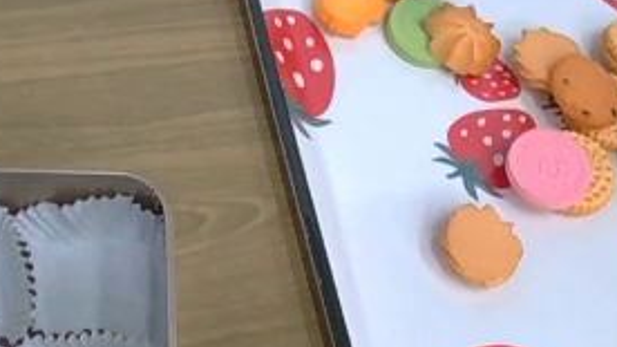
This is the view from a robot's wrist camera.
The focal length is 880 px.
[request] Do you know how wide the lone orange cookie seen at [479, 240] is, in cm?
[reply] 4.0
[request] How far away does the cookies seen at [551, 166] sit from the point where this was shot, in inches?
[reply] 17.4
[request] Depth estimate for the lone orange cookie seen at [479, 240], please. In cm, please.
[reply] 42.2
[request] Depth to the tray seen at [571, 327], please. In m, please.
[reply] 0.432
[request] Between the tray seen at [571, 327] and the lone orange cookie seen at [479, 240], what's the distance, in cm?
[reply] 6.4
